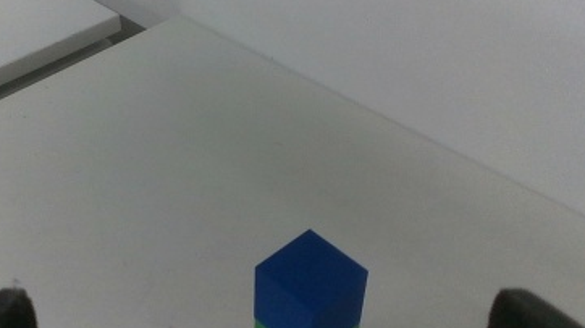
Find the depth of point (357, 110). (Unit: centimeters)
84.9
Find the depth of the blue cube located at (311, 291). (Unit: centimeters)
43.8
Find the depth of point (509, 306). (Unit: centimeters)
11.4
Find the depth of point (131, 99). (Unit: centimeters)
84.1
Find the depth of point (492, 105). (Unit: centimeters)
73.6
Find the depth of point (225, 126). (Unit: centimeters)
81.3
